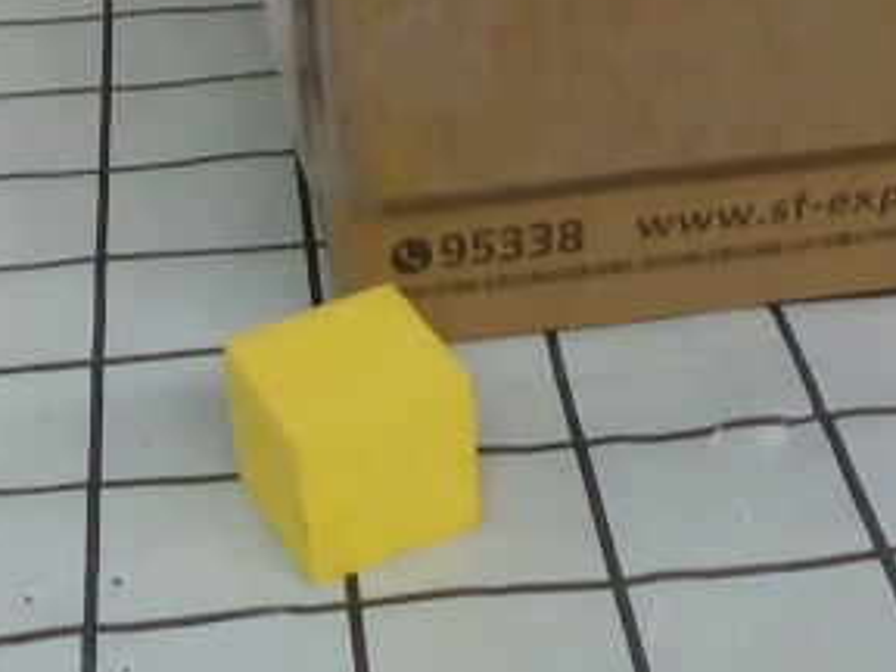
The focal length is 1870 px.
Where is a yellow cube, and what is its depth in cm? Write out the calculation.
Position in the image: (350, 396)
Opposite edges: (315, 309), (399, 553)
Span in pixels = sqrt((399 - 315)^2 + (553 - 309)^2) = 258 px
Real span ≈ 4.9 cm
Distance from the camera = focal length * real span / span in pixels = 1870 * 4.9 / 258 = 35.5 cm
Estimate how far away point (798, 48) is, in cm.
36.0
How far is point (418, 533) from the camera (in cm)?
35.7
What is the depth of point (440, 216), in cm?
38.0
